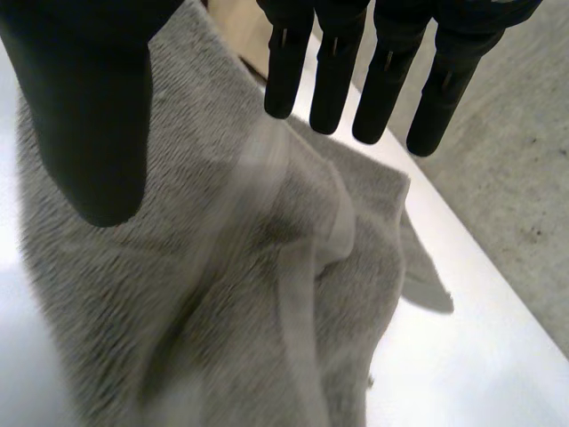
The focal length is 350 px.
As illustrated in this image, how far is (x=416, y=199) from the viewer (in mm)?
497
